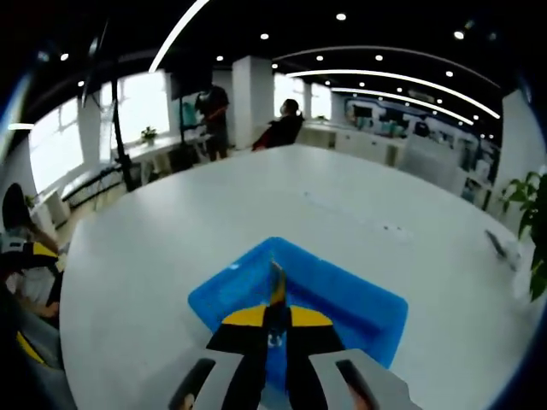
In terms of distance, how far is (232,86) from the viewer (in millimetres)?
3507

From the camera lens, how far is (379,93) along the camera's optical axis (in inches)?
151.47

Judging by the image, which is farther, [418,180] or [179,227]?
[418,180]

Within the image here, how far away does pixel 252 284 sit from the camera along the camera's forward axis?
20.3 cm

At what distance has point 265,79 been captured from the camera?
9.940 ft

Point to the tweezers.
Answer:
(276, 286)

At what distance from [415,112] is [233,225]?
5.631 meters

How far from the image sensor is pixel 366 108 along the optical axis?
3.770m

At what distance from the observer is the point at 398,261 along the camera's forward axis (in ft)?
0.775

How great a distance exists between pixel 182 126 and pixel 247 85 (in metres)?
2.386

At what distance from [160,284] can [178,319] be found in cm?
6.6

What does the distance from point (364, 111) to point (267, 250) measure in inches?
204.91

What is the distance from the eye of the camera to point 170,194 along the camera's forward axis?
45.1 centimetres

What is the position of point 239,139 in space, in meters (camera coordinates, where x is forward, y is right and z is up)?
(3.753, -0.813, 1.735)

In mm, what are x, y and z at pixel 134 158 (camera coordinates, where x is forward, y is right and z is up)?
(1347, -1423, 591)

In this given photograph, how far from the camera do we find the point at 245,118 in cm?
336.0

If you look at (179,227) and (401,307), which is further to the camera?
(179,227)

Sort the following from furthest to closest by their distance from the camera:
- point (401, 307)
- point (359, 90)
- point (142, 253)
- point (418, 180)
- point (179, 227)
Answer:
point (359, 90)
point (418, 180)
point (179, 227)
point (142, 253)
point (401, 307)

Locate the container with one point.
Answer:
(350, 303)
